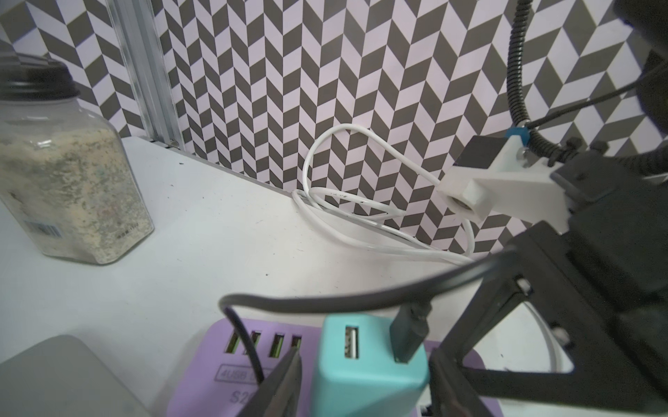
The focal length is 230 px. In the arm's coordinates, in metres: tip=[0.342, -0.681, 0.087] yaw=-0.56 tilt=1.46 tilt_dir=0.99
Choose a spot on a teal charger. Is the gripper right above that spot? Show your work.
Teal charger: at (368, 368)
Spot straight below the gripper: (349, 351)
Offset right in the image ~ 0.004 m
Offset up in the image ~ -0.012 m
Image right, in the arm's axes = (cos(yaw), sin(yaw)) = (cos(-0.56), sin(-0.56)) = (0.847, -0.531)
Image up, in the arm's axes = (-sin(yaw), cos(yaw)) = (0.531, 0.847)
Move = offset right * image right + offset up * image up = 0.004 * (0.847, -0.531) + (-0.012) * (0.531, 0.847) = (-0.003, -0.012) m
New position = tip + move = (0.342, -0.681) + (-0.003, -0.012) = (0.339, -0.693) m
Length of the move = sqrt((-0.003)**2 + (-0.012)**2) = 0.012 m
Lined up (within 0.02 m)? 0.012 < 0.02, so yes
